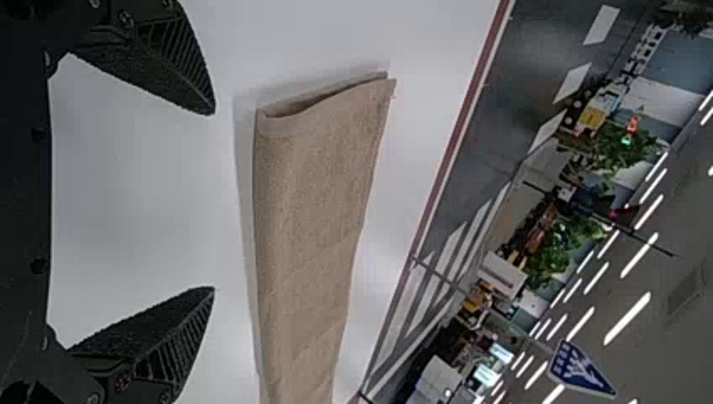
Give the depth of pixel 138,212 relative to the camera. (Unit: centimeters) about 24 cm
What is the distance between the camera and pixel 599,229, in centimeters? about 1011 cm
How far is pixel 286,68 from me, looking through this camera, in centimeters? about 27 cm
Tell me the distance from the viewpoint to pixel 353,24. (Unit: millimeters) about 302 mm
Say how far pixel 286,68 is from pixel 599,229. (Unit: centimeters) about 1203 cm
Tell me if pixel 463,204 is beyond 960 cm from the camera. nope
